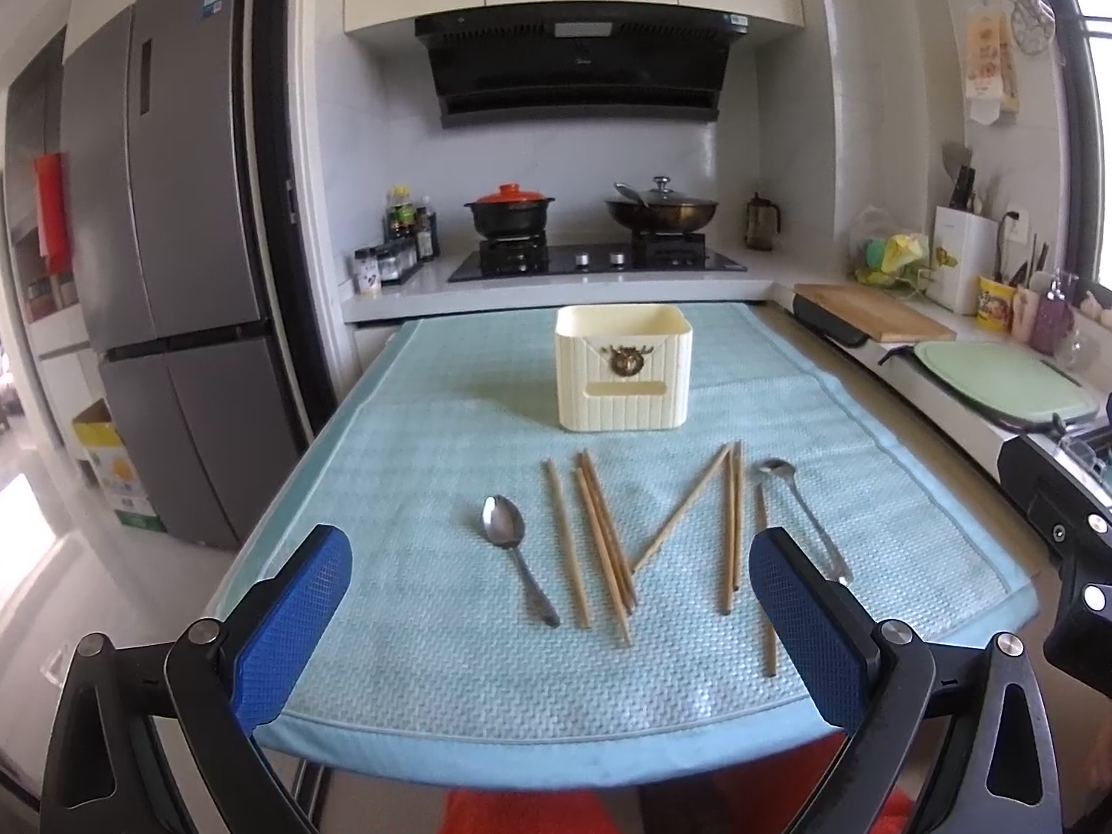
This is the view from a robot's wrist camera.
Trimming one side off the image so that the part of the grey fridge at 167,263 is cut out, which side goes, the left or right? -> left
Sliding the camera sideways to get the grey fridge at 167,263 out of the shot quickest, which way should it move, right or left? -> right
